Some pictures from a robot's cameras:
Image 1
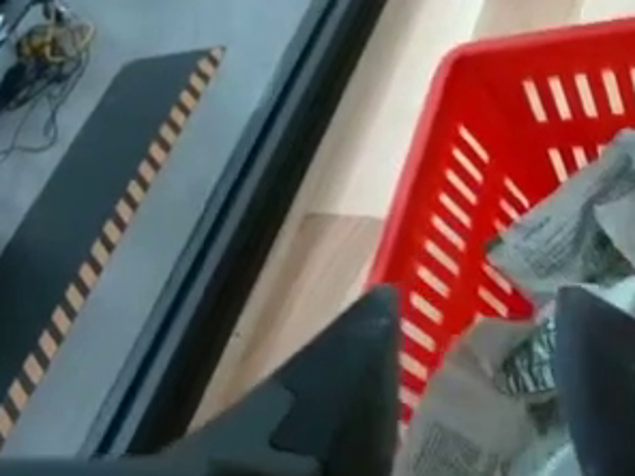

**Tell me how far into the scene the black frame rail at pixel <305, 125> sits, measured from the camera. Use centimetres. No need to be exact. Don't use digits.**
Twenty-eight centimetres.

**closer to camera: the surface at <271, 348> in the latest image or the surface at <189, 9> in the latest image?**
The surface at <271, 348> in the latest image.

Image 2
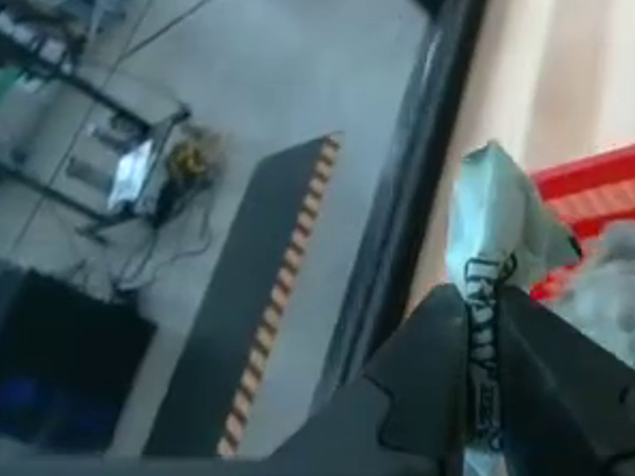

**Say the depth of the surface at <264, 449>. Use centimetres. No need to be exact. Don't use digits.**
One hundred eighty-five centimetres.

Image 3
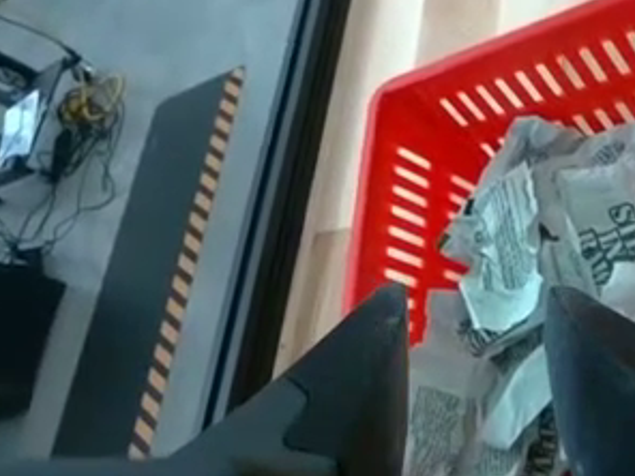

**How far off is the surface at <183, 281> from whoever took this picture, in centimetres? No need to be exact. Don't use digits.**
One hundred ninety-nine centimetres.

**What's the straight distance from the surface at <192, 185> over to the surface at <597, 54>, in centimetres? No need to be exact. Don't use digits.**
One hundred ninety-nine centimetres.

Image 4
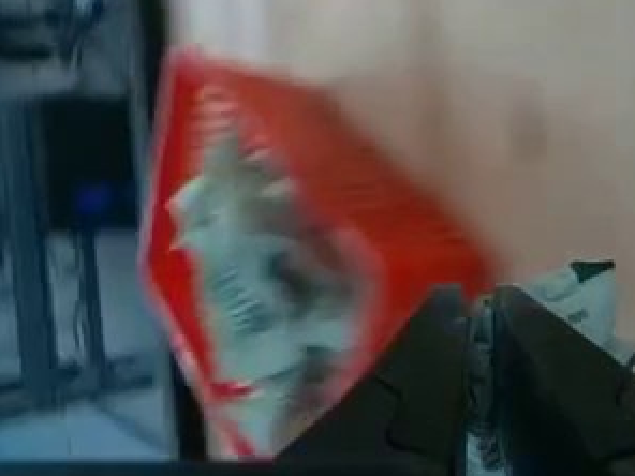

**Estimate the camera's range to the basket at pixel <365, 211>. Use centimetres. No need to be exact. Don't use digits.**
Twenty centimetres.

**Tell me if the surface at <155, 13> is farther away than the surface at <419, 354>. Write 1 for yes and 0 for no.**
1

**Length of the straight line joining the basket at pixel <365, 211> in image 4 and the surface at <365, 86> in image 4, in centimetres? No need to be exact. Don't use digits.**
Eight centimetres.

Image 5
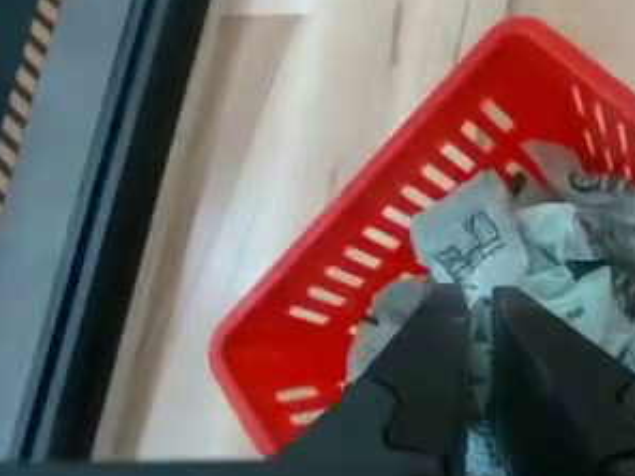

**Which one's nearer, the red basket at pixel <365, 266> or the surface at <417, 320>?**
The surface at <417, 320>.

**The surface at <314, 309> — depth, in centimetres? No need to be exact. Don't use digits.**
Eighteen centimetres.

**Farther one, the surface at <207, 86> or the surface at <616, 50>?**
The surface at <207, 86>.

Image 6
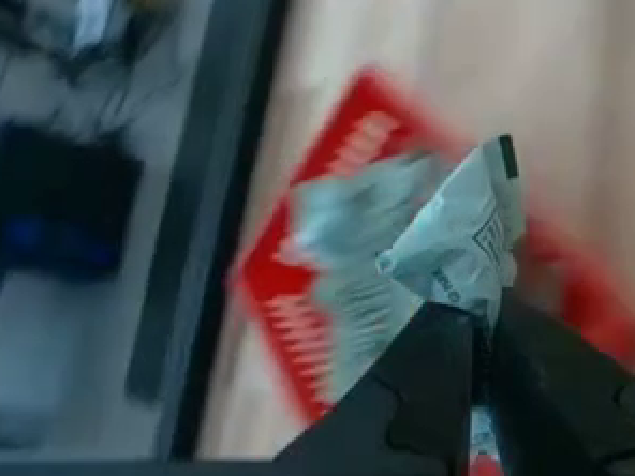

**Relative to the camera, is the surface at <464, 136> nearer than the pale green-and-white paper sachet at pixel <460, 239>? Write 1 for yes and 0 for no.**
0

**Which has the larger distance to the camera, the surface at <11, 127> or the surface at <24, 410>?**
The surface at <24, 410>.

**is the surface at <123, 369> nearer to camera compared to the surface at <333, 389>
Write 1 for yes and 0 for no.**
0

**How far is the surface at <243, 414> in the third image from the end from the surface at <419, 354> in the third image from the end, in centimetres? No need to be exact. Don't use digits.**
Seventeen centimetres.

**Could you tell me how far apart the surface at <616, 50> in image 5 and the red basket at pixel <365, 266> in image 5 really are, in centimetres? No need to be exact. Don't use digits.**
Ten centimetres.

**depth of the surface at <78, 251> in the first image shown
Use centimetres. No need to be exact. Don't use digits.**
One hundred ninety-three centimetres.

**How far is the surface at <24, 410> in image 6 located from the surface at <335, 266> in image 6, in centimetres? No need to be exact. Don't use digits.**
Three hundred seven centimetres.

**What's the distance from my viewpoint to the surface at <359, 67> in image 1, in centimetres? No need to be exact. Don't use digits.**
Twenty-nine centimetres.

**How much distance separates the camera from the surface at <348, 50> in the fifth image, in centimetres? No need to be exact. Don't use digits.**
Twenty-four centimetres.

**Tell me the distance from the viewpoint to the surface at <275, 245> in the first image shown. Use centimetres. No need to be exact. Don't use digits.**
Twenty-six centimetres.

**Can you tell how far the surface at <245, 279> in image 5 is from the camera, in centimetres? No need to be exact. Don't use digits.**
Twenty-five centimetres.

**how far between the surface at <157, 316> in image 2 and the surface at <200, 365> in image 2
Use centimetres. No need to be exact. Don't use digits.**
Forty-eight centimetres.

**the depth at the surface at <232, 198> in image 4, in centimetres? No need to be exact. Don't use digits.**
Twenty-five centimetres.

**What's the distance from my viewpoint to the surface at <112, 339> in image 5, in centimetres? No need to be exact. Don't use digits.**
Twenty-seven centimetres.

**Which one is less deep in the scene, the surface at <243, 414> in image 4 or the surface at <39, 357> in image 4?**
The surface at <243, 414> in image 4.

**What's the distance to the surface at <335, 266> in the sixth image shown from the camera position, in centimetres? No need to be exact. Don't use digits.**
Twenty-five centimetres.

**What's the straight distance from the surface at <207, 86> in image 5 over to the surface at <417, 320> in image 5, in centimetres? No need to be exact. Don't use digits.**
Twenty-one centimetres.

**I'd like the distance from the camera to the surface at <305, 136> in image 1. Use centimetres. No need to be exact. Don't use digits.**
Twenty-eight centimetres.

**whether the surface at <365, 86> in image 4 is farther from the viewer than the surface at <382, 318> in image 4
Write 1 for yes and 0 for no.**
1

